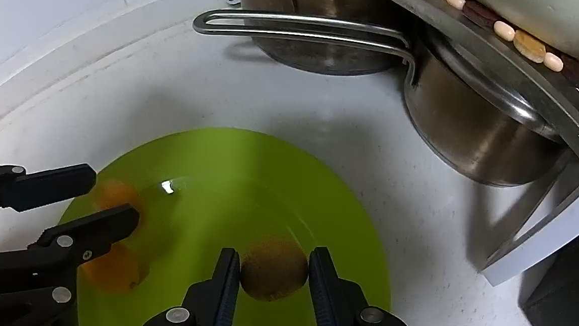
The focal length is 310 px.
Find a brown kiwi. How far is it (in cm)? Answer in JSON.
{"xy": [273, 275], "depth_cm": 10.7}
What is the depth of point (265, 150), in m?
0.203
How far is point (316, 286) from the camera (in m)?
0.098
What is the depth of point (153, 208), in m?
0.199
